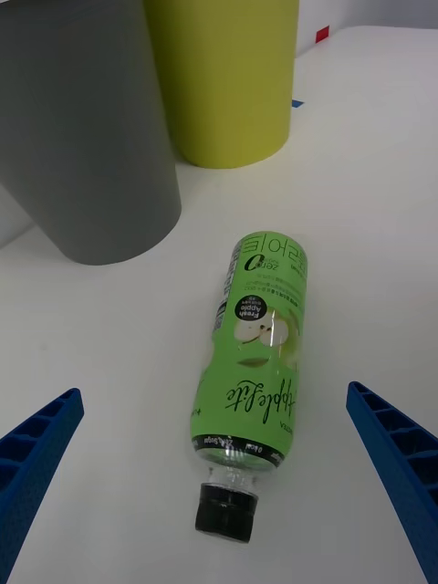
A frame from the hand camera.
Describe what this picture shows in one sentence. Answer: A green drink bottle with a black cap lies on a white surface between two blue gripper fingers, with a grey and a yellow-green rounded container behind it.
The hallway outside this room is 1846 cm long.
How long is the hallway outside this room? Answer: 1846 cm
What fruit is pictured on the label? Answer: The label has a picture of apples on it.
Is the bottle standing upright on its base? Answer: No, the bottle is lying on its side.
Roughly how far is the spot at pixel (257, 95) from the spot at pixel (343, 44) in the actual scene? Answer: approx. 413 mm
How much distance separates the camera from the spot at pixel (326, 421)? Answer: approx. 241 mm
Please report how much more distance separates the camera from the spot at pixel (135, 56) than from the bottle at (255, 357). Answer: approx. 60 mm
